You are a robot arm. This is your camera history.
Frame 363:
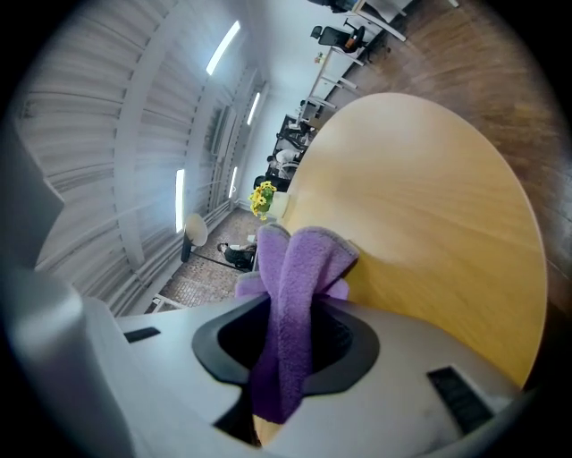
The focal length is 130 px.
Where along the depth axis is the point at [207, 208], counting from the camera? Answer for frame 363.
14.4 ft
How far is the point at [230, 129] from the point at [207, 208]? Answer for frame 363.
9.0 ft
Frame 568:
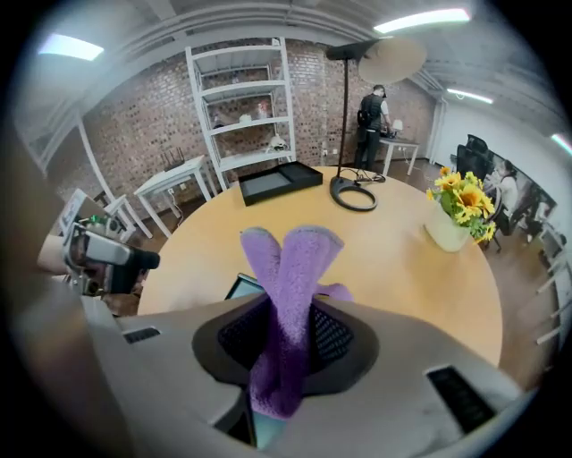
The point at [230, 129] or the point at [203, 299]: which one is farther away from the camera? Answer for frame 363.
the point at [230, 129]
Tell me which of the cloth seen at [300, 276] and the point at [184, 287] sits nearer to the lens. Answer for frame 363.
the cloth seen at [300, 276]
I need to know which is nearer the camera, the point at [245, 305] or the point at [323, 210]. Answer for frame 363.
the point at [245, 305]
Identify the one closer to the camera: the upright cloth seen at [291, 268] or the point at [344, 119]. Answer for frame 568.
the upright cloth seen at [291, 268]
